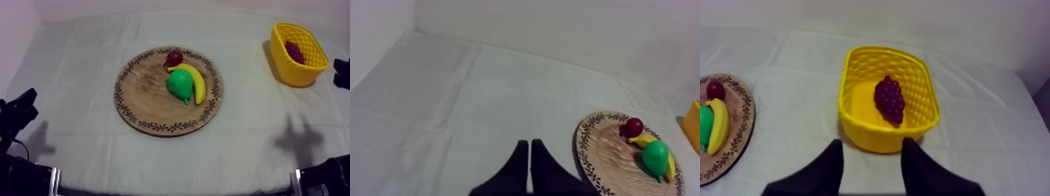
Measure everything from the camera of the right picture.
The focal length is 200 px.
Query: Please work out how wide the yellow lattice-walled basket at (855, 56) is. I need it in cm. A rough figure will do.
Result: 18
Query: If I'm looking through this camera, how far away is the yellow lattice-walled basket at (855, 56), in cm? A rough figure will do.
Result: 43
